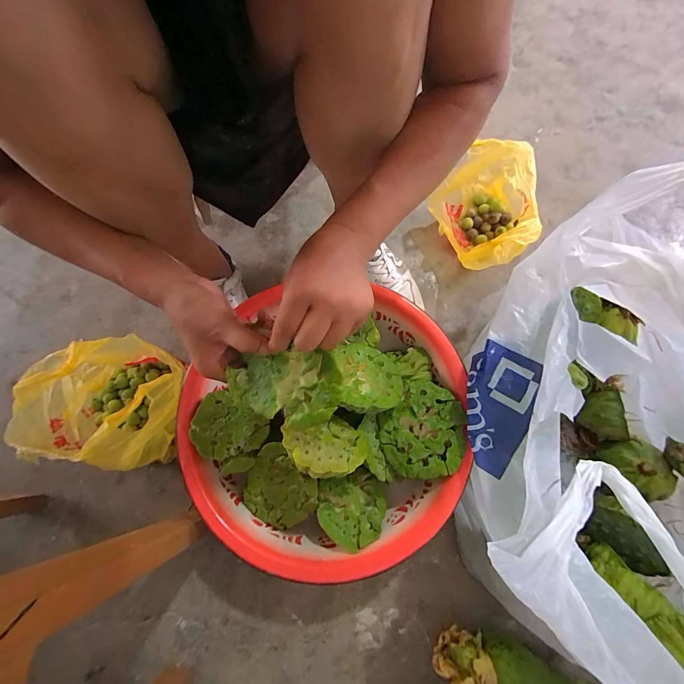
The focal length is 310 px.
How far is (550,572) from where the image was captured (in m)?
0.20

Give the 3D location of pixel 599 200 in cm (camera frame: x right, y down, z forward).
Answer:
(26.9, -14.8, 32.8)

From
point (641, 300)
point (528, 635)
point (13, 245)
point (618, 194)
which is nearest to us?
point (618, 194)

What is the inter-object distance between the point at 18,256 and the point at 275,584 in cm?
71.4

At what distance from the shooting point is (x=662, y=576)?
1.175ft

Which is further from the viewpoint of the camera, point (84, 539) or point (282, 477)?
point (84, 539)

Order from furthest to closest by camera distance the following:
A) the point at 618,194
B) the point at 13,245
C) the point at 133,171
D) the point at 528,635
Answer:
the point at 13,245
the point at 528,635
the point at 618,194
the point at 133,171

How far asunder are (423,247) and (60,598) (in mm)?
599

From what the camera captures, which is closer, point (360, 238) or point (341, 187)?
point (360, 238)

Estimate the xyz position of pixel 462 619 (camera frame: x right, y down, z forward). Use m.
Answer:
(0.150, 0.346, 0.392)

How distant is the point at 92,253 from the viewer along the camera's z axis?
0.949 ft

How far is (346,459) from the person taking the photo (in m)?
0.32

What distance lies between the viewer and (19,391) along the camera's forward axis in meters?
0.36

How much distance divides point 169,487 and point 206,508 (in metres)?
0.15

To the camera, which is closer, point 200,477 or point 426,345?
point 200,477

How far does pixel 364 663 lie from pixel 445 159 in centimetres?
56.9

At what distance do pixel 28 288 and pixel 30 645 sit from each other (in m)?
0.60

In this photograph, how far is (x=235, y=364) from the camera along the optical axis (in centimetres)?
31.6

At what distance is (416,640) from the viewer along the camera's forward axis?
0.39 meters

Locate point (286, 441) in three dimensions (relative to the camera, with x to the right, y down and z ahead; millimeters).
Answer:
(-56, 99, 314)

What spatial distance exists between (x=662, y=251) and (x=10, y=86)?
1.698 ft

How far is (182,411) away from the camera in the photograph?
37.6cm

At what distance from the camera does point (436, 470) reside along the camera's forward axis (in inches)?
13.87
